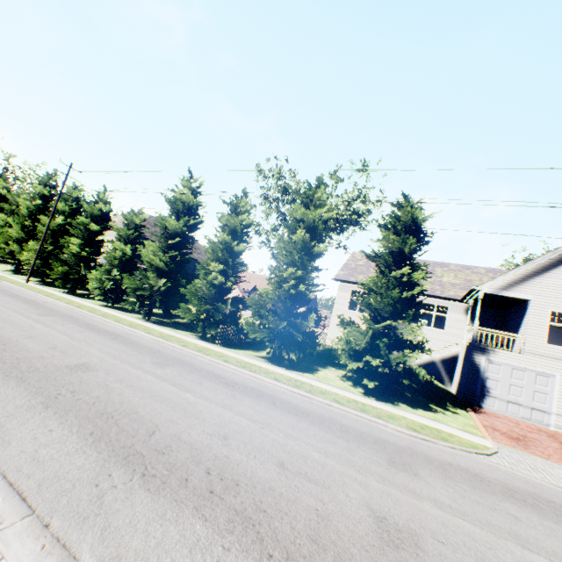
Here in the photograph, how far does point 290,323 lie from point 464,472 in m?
10.5

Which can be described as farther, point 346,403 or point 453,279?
point 453,279

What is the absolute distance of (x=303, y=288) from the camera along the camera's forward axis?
15625mm

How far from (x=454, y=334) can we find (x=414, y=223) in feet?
39.1

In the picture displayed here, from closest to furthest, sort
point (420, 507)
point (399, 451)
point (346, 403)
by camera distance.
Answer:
point (420, 507)
point (399, 451)
point (346, 403)

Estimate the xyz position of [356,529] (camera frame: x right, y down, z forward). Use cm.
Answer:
(108, 352, 399)

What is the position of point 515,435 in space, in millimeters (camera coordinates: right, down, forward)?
(10319, 6834, 12391)

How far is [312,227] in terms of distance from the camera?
17000mm

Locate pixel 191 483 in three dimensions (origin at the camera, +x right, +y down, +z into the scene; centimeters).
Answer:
(-128, 291, 404)

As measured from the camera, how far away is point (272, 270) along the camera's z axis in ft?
52.4

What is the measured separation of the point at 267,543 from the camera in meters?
3.33

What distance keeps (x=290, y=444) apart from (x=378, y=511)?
2.11 meters

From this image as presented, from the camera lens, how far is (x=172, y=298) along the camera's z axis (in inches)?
832

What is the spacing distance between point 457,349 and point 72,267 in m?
33.7

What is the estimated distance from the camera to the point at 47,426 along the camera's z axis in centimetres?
453

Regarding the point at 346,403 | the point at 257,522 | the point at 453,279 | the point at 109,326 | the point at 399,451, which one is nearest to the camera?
the point at 257,522

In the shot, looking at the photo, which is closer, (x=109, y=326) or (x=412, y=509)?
(x=412, y=509)

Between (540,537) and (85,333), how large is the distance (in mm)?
14723

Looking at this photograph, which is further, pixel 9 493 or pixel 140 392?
pixel 140 392

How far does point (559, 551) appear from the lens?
15.4ft

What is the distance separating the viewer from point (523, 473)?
8.16 meters

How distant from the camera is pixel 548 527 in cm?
540

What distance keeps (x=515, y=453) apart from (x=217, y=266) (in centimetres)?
1690
